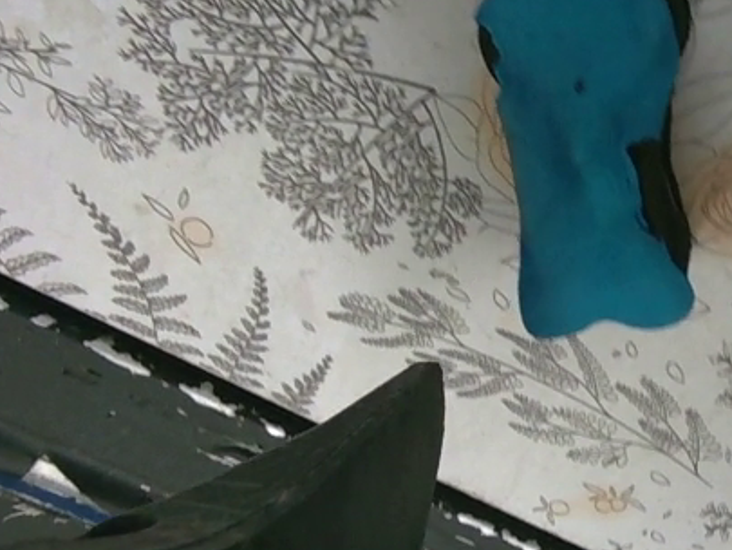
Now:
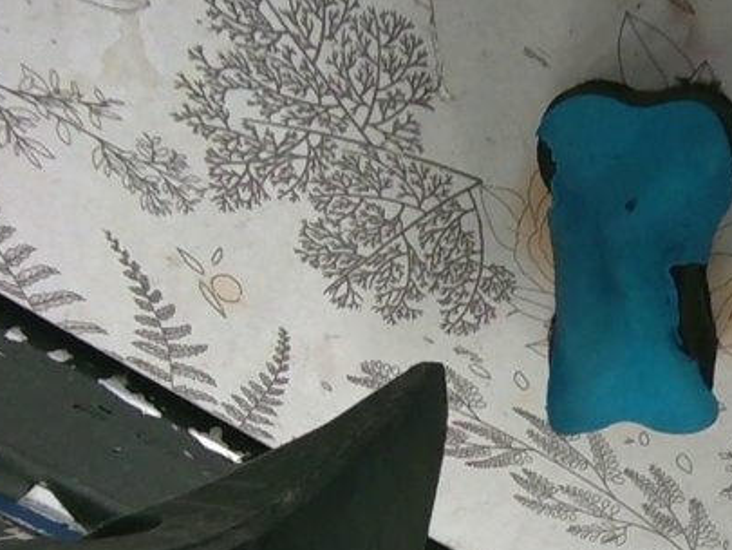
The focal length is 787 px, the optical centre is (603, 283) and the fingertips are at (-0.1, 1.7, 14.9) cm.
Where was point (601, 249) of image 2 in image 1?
[555, 135]
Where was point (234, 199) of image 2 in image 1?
[192, 137]
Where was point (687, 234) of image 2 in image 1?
[639, 108]
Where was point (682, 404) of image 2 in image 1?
[657, 294]
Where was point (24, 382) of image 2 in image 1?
[12, 352]
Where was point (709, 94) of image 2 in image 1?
out of view
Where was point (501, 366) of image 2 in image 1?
[478, 286]
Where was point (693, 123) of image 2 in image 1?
out of view
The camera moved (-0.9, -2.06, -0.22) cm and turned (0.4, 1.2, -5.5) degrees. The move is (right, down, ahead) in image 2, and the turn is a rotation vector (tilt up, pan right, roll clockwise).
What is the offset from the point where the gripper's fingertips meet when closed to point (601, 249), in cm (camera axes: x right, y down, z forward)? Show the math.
In image 1: (555, 135)
Lens distortion: small
Corrected for the turn = (555, 135) rotated by (-0.4, -1.2, 5.5) degrees = (553, 136)
Shift in y = 136 - 249 = -113 px
Pixels from centre = 136 - 283 = -147 px
Depth = (focal length · move down - pixels from centre · move ahead) / shift = (787 · (-2.06) - (-147) · (-0.22)) / (-113) = (-1621.22 - 32.34) / (-113) = -1653.56 / (-113) = 14.6 cm
Right of the camera = (x - centre x) · depth / focal length = (601 - 603) · 14.6 / 787 = 0.0 cm
Down from the camera = (y - centre y) · depth / focal length = (249 - 283) · 14.6 / 787 = -0.6 cm
From the fingertips = (right, down, depth) - fingertips = (0.0, -0.6, 14.6) - (-0.1, 1.7, 14.9) = (0.1, -2.3, -0.3) cm
Would closing now pinch that exact spot? no
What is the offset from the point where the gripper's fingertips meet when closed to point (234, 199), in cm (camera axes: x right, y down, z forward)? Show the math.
In image 1: (192, 137)
Lens distortion: small
Corrected for the turn = (192, 137) rotated by (-0.4, -1.2, 5.5) degrees = (187, 101)
Shift in y = 101 - 199 = -98 px
Pixels from centre = 101 - 283 = -182 px
Depth = (focal length · move down - pixels from centre · move ahead) / shift = (787 · (-2.06) - (-182) · (-0.22)) / (-98) = (-1621.22 - 40.04) / (-98) = -1661.26 / (-98) = 17.0 cm
Right of the camera = (x - centre x) · depth / focal length = (234 - 603) · 17.0 / 787 = -8.0 cm
Down from the camera = (y - centre y) · depth / focal length = (199 - 283) · 17.0 / 787 = -1.8 cm
From the fingertips = (right, down, depth) - fingertips = (-8.0, -1.8, 17.0) - (-0.1, 1.7, 14.9) = (-7.9, -3.5, 2.1) cm
Would closing now pinch that exact spot? no
